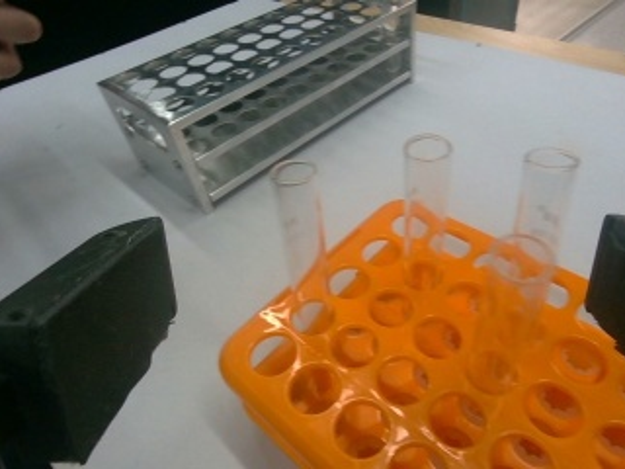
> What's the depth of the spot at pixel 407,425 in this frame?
~136 millimetres
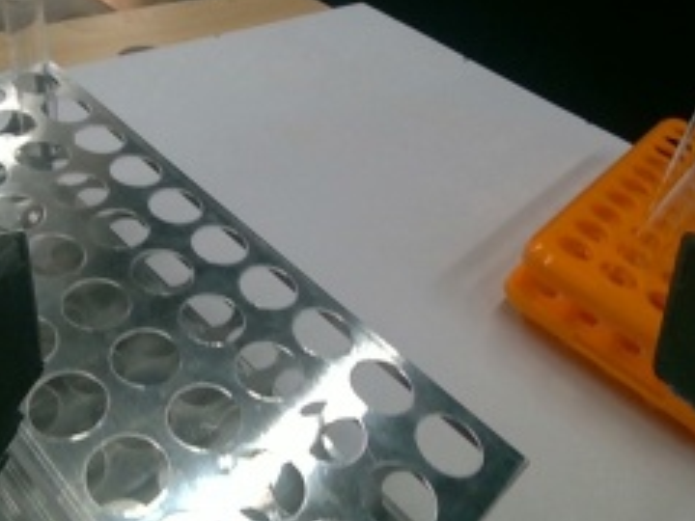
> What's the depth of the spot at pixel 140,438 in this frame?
~146 millimetres
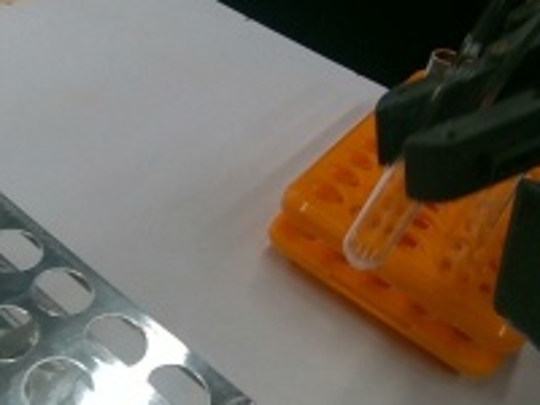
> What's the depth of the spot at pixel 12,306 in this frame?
~163 millimetres
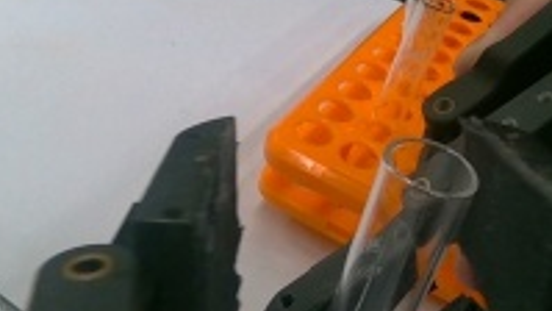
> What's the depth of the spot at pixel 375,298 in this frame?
~102 millimetres
